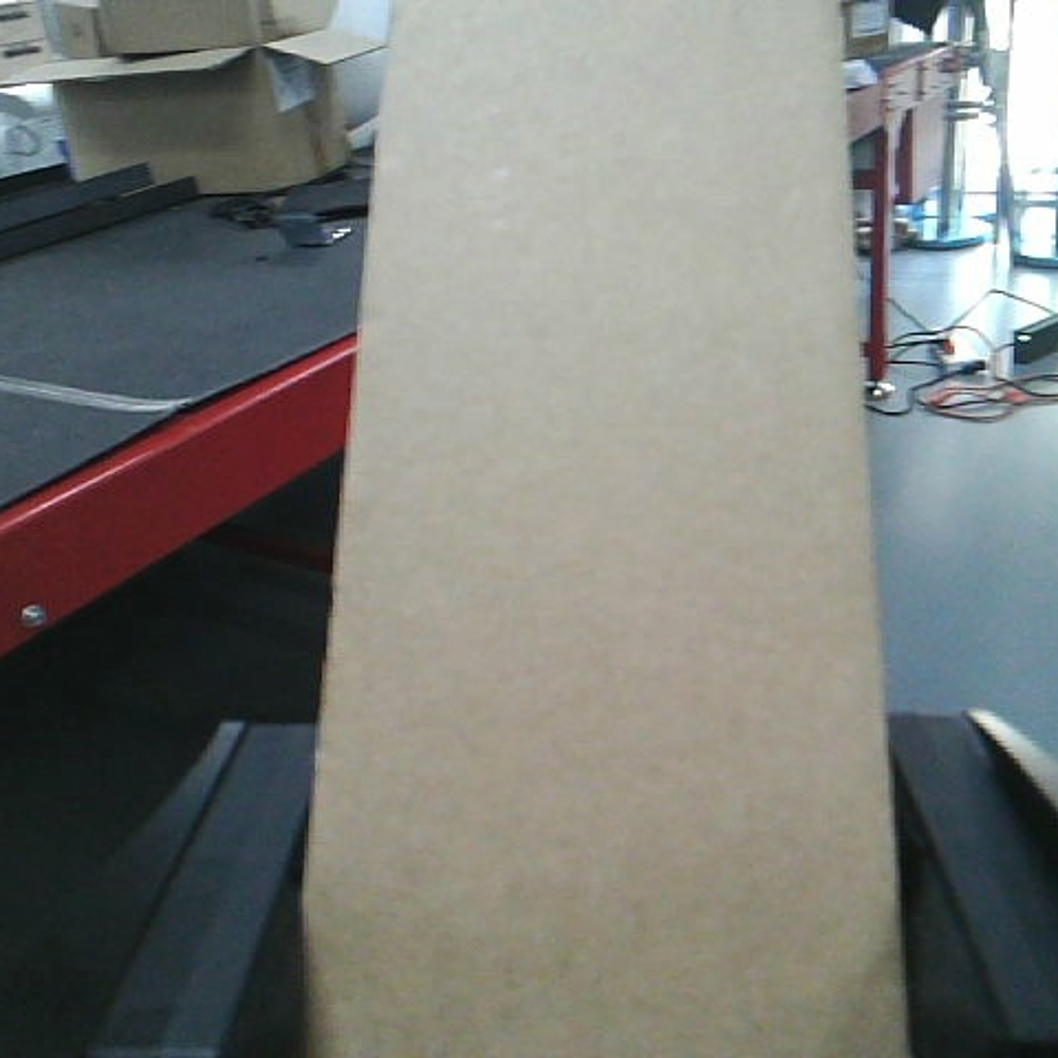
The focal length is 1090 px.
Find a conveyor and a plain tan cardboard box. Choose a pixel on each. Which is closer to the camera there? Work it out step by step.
Conveyor: at (84, 353), depth ≈ 128.9 cm
Plain tan cardboard box: at (605, 532), depth ≈ 8.9 cm
Comparison: 8.9 < 128.9
Closer: plain tan cardboard box
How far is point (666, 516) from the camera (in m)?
0.089
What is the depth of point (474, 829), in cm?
8.3
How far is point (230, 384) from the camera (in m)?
1.106
